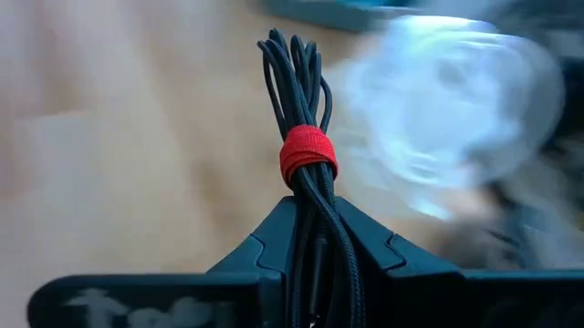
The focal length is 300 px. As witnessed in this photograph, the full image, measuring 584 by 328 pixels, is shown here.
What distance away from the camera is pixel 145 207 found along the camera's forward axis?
0.208m

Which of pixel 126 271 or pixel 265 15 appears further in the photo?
pixel 265 15

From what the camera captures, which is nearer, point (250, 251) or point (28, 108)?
point (250, 251)

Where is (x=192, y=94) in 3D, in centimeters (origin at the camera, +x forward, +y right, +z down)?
(24.7, -8.1, -5.7)

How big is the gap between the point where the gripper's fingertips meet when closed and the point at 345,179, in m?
0.173

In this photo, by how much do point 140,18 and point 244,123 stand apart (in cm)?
12.1

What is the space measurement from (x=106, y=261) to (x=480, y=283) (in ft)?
0.701

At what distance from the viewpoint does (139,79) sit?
0.757ft

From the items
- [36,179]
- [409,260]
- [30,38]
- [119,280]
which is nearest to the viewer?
[119,280]

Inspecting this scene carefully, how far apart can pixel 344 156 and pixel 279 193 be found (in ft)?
0.231

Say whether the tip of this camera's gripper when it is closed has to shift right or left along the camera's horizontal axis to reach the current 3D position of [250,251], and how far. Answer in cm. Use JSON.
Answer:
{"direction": "left", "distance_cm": 1.9}

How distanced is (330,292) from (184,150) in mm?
183

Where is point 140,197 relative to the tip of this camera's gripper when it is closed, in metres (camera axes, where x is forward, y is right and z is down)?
(0.099, -0.116, 0.006)

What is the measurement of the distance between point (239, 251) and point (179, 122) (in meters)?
0.192

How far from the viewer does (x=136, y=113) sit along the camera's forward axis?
22.3 centimetres

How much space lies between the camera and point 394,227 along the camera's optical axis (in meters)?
0.292

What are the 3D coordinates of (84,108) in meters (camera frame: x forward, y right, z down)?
(0.208, -0.145, -0.038)

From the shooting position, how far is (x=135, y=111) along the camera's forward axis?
223 millimetres

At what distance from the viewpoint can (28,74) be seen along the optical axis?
0.653 ft

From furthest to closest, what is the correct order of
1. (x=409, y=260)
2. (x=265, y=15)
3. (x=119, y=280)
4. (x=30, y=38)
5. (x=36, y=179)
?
(x=265, y=15) > (x=30, y=38) > (x=36, y=179) > (x=409, y=260) > (x=119, y=280)

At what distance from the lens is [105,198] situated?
199mm

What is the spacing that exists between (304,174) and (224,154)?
0.161 meters

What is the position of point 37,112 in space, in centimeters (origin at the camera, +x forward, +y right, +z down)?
(19.6, -16.8, -3.4)

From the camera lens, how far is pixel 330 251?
0.085 metres

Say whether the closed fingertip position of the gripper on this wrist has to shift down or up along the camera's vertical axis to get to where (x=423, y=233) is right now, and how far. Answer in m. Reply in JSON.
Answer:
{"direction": "down", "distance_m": 0.054}

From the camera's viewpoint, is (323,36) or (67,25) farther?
(323,36)

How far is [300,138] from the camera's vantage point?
10.1cm
